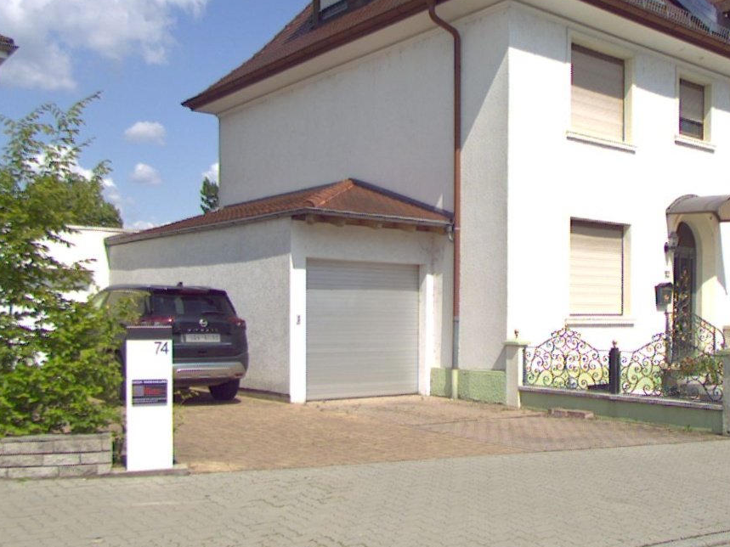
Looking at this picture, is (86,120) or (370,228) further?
(370,228)

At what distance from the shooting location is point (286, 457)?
25.8 feet

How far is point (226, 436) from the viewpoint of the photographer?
362 inches

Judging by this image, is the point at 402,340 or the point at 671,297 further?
the point at 671,297

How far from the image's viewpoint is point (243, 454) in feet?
26.2

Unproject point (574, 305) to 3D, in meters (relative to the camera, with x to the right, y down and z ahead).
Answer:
(3.52, 0.52, 14.00)

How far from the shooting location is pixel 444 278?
14.0 metres

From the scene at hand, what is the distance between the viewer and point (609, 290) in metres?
14.5

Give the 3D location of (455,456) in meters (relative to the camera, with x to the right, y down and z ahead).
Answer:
(0.87, 1.71, 8.06)

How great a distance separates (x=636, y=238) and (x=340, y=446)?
27.1 feet

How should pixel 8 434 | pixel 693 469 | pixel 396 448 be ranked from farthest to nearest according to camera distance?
pixel 396 448, pixel 693 469, pixel 8 434

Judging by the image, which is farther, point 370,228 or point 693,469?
point 370,228

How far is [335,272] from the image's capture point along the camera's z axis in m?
13.2

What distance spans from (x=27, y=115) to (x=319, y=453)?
3.90 meters

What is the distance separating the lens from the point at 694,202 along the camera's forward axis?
1519cm

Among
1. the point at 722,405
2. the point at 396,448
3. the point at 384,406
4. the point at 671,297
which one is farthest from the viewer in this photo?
the point at 671,297

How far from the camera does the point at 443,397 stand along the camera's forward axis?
13610 millimetres

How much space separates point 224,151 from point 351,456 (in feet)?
44.1

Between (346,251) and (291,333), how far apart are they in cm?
156

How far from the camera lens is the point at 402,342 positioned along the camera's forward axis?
1407 cm

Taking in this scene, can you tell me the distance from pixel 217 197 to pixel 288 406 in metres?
9.48

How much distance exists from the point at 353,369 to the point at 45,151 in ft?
24.2

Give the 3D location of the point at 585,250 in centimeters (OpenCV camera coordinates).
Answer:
(374, -37, 1415)
